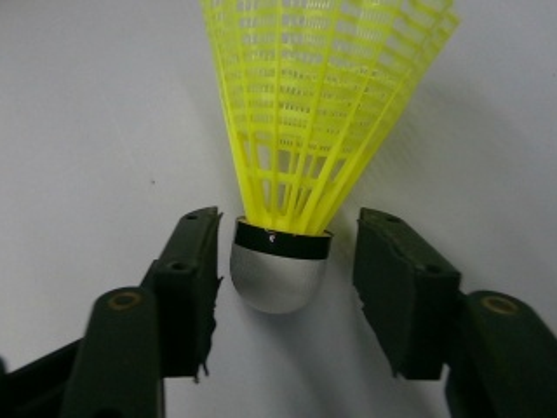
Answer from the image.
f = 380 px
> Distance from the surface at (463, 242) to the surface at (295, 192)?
6.0 centimetres
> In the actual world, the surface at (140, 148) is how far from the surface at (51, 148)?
3.7 centimetres
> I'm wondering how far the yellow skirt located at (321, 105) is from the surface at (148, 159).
7.0 centimetres
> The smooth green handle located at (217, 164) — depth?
not in the image
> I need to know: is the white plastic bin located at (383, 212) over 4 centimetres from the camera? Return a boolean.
white plastic bin not visible
